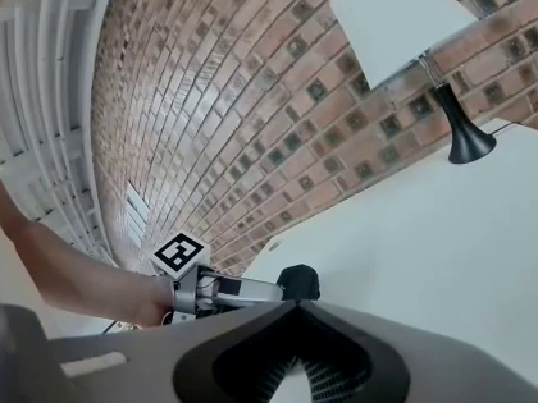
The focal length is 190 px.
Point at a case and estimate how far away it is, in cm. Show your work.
Location: (297, 282)
Opposite edges: (277, 282), (318, 282)
Size in pixels = 318 − 277 = 41 px
Real size ≈ 5.6 cm
Depth = focal length × real size ÷ size in pixels = 190 × 5.6 ÷ 41 = 26.0 cm
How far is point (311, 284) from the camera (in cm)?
24.8
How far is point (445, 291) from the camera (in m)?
0.151
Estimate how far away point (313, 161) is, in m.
0.546
